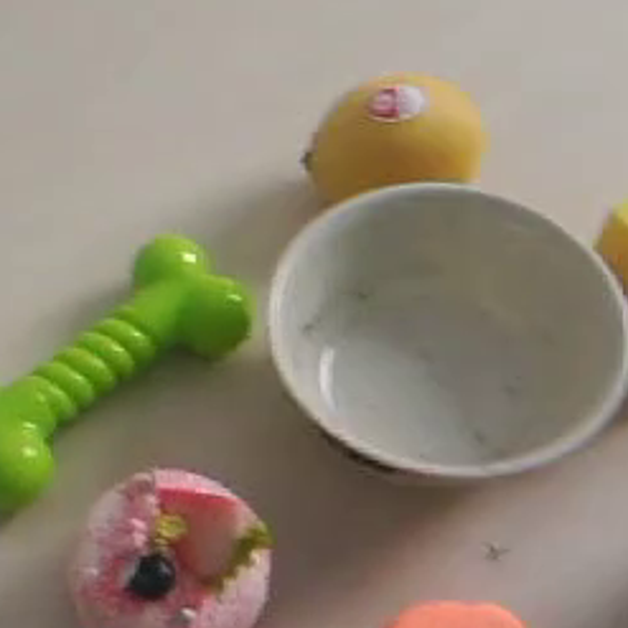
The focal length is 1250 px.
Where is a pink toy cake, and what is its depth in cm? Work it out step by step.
Location: (169, 565)
Opposite edges: (78, 550), (269, 560)
Span in pixels = sqrt((269 - 78)^2 + (560 - 550)^2) = 191 px
Actual span ≈ 6.4 cm
Distance = focal length * actual span / span in pixels = 1250 * 6.4 / 191 = 41.9 cm
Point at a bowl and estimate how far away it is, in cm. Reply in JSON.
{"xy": [451, 336], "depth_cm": 49.7}
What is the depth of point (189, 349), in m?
0.51
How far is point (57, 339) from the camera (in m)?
0.51
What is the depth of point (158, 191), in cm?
55.2
